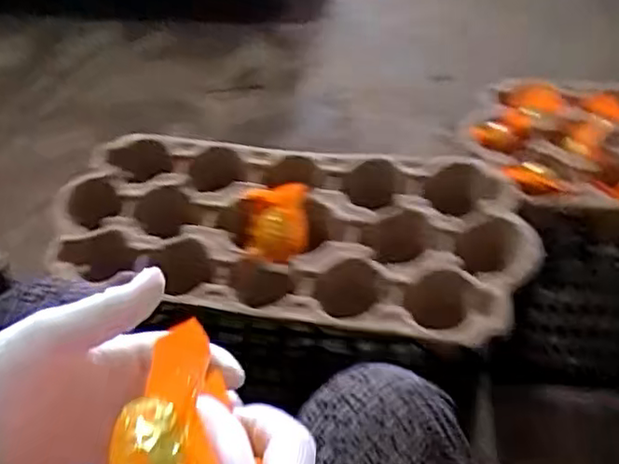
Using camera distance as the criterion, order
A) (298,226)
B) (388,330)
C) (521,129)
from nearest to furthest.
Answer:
(388,330)
(298,226)
(521,129)

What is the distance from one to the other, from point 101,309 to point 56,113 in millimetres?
1449

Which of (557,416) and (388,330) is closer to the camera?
(388,330)

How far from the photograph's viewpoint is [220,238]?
0.70 metres

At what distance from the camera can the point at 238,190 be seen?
28.76 inches

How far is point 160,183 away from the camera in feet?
2.47

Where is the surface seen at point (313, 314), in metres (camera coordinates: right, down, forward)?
(0.004, 0.081, 0.640)

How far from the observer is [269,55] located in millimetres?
1596

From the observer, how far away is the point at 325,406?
397 mm

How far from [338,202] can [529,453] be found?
0.52 m

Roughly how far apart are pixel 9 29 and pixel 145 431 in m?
1.71

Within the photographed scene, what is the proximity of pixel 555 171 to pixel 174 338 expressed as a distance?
1.830 ft

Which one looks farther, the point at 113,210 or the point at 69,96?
the point at 69,96

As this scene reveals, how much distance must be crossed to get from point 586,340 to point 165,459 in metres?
0.70

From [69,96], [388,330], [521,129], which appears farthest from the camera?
[69,96]

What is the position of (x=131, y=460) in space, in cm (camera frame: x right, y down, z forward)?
(-7.5, 9.7, 27.9)

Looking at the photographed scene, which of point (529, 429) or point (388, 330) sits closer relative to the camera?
point (388, 330)

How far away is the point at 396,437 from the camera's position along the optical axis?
14.89 inches

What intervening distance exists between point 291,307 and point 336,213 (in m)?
0.12

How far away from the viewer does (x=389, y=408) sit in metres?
0.39

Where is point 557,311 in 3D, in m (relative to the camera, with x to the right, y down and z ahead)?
(0.312, 0.100, 0.809)

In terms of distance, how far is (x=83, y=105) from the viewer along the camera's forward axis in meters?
1.60

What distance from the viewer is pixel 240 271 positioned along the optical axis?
70.4 centimetres
